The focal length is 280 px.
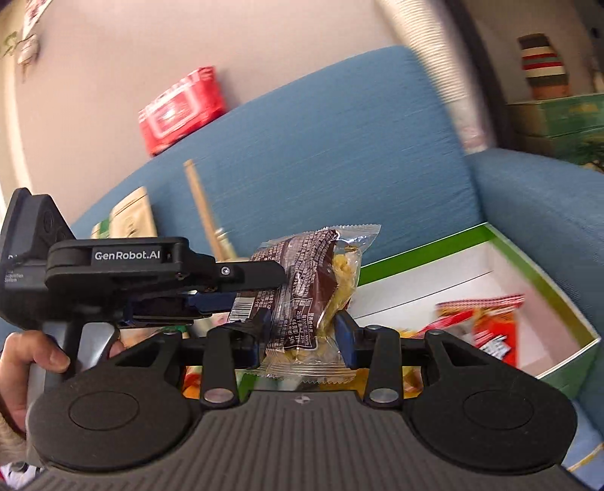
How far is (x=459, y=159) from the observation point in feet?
0.94

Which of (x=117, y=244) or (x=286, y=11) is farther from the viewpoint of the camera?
(x=286, y=11)

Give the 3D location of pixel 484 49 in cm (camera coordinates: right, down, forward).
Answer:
(26.8, -30.0, 27.7)

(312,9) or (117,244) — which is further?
(312,9)

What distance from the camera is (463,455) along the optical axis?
1.36 inches

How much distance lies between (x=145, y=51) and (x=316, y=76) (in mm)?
386

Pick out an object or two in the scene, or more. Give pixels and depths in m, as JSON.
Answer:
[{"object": "snack packet", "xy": [305, 294], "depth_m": 0.145}]

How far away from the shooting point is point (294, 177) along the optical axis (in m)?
0.35

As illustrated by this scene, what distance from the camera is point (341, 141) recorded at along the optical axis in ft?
1.07

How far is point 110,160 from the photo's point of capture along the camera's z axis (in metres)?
0.50

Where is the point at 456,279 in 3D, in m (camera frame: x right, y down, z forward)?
(0.179, 0.036, 0.300)

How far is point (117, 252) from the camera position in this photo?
10.7cm

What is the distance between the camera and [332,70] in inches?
12.90

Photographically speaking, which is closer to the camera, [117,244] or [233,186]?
[117,244]

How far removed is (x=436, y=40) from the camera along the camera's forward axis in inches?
10.74

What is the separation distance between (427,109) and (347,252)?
25.0cm

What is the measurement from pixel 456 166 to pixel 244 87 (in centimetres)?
34.8

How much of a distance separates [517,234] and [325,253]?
0.19 metres
